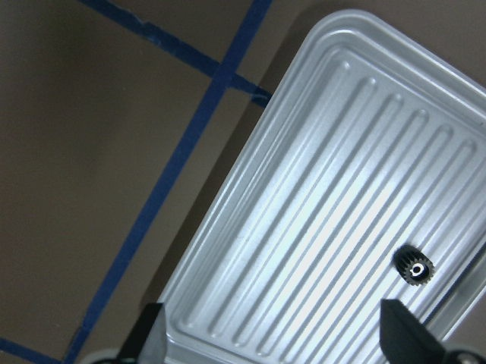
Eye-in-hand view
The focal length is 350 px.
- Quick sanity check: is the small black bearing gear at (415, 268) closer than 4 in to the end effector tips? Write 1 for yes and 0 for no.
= 0
